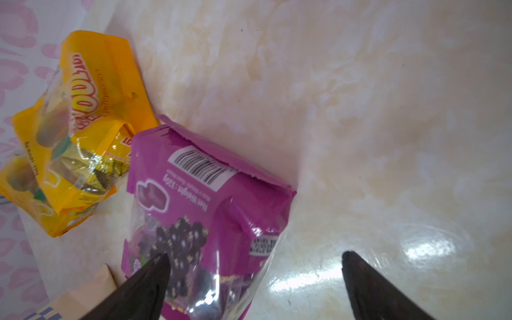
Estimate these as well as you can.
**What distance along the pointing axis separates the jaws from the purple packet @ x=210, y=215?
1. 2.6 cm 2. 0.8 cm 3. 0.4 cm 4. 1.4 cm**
1

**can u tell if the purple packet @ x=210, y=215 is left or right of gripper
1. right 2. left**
2

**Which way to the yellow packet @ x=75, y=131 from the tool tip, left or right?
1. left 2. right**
1

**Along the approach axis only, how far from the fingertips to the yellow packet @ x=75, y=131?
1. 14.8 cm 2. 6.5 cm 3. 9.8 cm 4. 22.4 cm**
3

